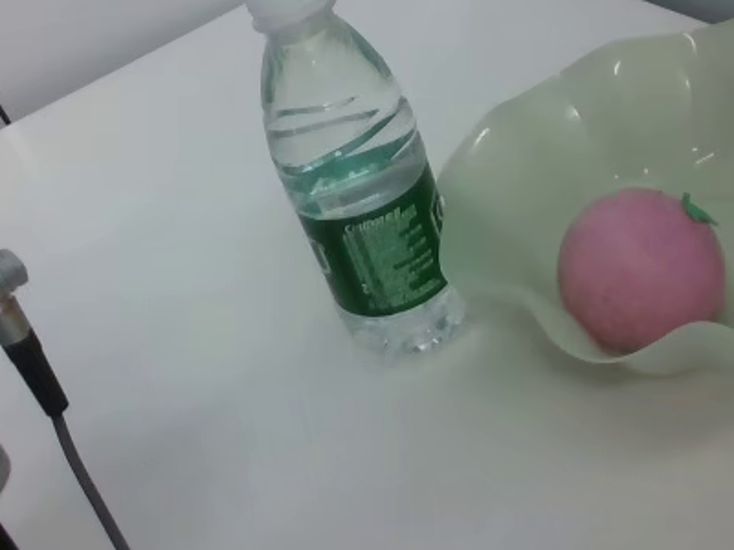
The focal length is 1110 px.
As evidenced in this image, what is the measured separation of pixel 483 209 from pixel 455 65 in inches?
8.60

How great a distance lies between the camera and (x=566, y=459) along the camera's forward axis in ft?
1.368

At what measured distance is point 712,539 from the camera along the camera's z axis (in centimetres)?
37.2

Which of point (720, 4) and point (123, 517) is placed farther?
point (720, 4)

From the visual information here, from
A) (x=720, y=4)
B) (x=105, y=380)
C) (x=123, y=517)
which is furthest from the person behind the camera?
(x=720, y=4)

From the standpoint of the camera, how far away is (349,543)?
1.372 ft

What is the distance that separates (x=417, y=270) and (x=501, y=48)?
10.53 inches

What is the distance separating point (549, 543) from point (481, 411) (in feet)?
0.236

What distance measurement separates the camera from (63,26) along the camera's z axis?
818 millimetres

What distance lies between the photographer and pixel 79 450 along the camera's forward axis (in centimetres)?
50.8

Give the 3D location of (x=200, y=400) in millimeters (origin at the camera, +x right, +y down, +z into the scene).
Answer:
(-76, 57, 509)

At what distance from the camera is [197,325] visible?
554 mm

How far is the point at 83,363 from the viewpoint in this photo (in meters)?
0.560

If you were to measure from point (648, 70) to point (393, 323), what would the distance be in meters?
0.173

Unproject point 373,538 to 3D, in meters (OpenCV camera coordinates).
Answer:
(0.002, 0.098, 0.416)

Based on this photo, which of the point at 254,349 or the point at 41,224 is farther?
the point at 41,224

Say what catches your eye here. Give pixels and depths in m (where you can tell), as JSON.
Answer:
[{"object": "grey cable", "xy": [63, 435]}, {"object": "bottle", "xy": [355, 176], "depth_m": 0.431}, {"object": "pink peach", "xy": [645, 270], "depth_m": 0.407}]

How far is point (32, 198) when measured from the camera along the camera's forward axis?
714 mm
